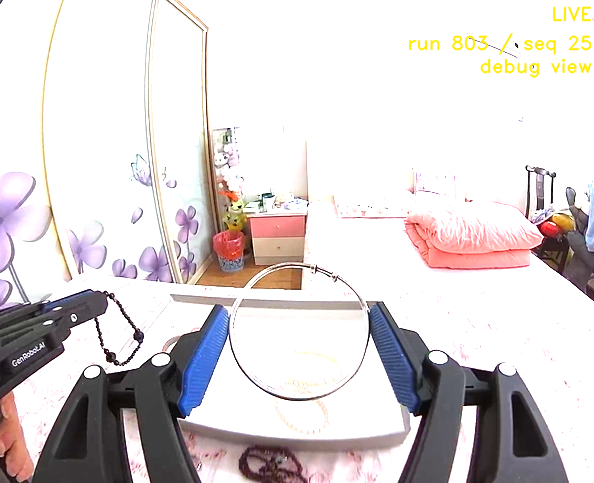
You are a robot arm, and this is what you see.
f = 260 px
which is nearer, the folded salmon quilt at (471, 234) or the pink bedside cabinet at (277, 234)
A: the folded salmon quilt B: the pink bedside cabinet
A: the folded salmon quilt
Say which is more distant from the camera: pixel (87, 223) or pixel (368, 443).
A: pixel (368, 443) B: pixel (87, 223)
B: pixel (87, 223)
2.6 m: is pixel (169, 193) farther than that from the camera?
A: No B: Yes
A: No
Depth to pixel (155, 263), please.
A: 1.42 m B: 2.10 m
A: 1.42 m
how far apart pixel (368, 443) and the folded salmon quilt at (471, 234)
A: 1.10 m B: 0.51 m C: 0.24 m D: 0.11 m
A: 1.10 m
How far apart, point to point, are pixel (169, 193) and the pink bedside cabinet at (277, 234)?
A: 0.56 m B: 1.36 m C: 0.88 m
C: 0.88 m
